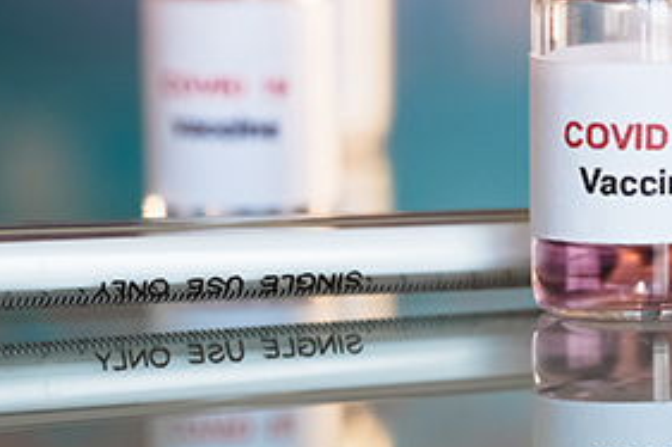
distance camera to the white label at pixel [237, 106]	341 mm.
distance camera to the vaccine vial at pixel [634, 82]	295 mm.
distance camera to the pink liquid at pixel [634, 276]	301 mm.
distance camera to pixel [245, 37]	341 mm.
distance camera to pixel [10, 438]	275 mm.
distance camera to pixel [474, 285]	314 mm.
